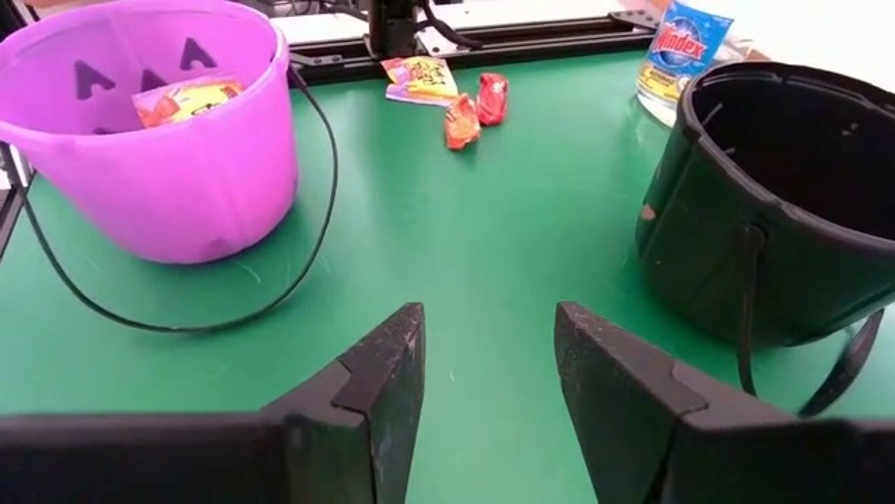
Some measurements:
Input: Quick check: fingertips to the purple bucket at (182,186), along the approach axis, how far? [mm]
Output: 165mm ahead.
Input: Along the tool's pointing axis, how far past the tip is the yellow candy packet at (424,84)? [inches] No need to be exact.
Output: Around 17in forward.
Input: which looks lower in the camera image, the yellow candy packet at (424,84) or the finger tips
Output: In the camera image, the finger tips appear lower than the yellow candy packet at (424,84).
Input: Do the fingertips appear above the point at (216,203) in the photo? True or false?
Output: False.
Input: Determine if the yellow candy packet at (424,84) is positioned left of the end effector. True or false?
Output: True.
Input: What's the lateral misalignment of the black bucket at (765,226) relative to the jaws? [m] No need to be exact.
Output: Roughly 0.15m right.
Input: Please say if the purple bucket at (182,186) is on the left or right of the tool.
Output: Left!
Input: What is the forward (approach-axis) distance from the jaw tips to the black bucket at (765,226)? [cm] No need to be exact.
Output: Around 13cm to go.
